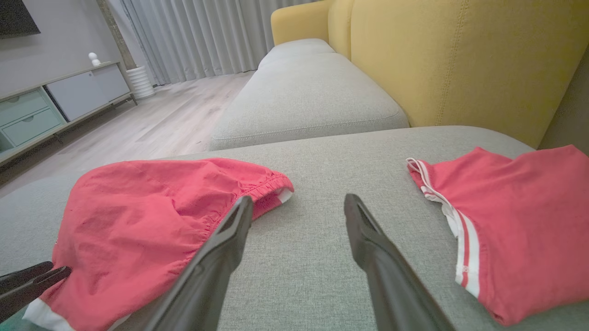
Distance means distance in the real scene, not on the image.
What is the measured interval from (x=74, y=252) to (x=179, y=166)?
0.13 meters

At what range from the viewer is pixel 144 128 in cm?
188.1

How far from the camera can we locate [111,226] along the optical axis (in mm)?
220

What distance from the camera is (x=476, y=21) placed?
0.40m

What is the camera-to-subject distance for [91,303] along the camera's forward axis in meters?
0.18

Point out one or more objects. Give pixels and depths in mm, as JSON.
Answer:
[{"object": "yellow backrest", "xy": [460, 59], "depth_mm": 449}, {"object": "garment", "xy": [138, 221], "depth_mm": 219}]

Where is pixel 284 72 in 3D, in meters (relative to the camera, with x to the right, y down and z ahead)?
(-0.048, -0.490, 0.987)

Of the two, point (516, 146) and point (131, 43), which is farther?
point (131, 43)

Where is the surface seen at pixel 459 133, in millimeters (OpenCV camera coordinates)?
(288, -89, 390)

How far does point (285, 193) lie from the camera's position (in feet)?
0.86

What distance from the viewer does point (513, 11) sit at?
384mm

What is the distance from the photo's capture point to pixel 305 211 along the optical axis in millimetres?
259

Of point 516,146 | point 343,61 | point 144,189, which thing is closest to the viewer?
point 144,189

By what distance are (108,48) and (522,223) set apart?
12.603 feet

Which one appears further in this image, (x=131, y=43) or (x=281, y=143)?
(x=131, y=43)

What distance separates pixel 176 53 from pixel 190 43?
26.0 centimetres

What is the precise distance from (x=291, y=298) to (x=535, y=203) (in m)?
0.24

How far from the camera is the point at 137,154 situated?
1.45 m
